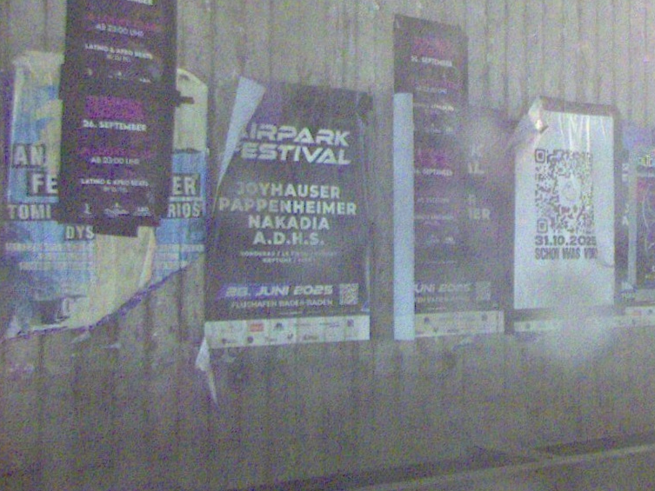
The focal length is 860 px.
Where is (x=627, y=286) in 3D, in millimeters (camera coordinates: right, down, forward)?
(1307, 171, 3639)

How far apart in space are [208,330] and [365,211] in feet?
2.30

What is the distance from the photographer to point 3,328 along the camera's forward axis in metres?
2.48

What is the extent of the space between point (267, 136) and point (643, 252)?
1835 millimetres

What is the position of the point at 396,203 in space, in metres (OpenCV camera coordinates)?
(0.25, -0.14, 3.03)

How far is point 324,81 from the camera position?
2934 mm

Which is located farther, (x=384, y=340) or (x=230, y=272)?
(x=384, y=340)

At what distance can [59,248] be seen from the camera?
254 centimetres

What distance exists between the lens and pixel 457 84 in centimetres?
321

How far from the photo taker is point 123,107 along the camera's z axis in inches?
103

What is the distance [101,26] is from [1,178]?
515 millimetres

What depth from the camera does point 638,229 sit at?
368 centimetres

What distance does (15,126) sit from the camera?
8.19ft

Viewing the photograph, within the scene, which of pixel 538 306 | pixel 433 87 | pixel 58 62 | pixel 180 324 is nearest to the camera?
pixel 58 62

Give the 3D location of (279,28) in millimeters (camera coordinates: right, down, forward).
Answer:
(-152, -686, 2834)

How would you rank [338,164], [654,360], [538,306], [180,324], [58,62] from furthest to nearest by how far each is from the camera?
[654,360], [538,306], [338,164], [180,324], [58,62]

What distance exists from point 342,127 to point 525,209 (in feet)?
2.87

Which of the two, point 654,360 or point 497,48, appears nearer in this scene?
point 497,48

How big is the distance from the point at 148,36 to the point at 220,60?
24 cm

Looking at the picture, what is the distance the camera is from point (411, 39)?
309 cm

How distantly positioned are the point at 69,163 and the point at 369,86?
1065 millimetres

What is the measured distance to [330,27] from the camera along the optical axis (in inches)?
116
